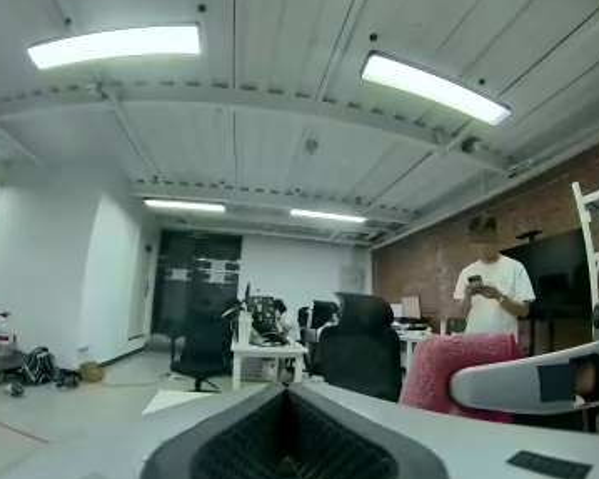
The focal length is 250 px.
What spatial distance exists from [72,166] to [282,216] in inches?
138.85

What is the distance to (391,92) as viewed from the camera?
6.669 ft

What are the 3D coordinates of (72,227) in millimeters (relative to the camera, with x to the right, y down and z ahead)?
(-2854, -207, 2518)

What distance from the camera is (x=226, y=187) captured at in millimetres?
3887

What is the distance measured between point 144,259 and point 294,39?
4.461 metres

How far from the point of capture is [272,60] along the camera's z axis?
177.5 centimetres

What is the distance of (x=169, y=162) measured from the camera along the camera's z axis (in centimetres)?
314.8

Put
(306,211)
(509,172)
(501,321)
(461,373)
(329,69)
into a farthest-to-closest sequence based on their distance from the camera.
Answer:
(306,211) → (509,172) → (329,69) → (501,321) → (461,373)

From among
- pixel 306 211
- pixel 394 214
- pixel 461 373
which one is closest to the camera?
pixel 461 373

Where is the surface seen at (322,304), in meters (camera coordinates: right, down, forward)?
(0.280, 0.765, 2.907)

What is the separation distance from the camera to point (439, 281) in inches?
147.82

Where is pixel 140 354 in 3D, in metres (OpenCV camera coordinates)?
(-2.843, 2.044, 3.762)

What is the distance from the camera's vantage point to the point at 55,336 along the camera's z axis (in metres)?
2.106

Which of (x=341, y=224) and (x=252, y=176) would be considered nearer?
(x=252, y=176)

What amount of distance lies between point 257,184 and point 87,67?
2626 millimetres

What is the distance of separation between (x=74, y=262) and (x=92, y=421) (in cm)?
193.8

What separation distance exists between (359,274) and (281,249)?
5.818 ft

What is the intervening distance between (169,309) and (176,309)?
146 millimetres

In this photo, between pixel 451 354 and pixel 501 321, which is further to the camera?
pixel 501 321

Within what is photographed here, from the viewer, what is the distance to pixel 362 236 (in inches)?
212.88

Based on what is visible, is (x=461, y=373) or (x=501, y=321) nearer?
(x=461, y=373)

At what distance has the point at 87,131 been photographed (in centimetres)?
228.7

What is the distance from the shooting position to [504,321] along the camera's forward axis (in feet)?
4.210
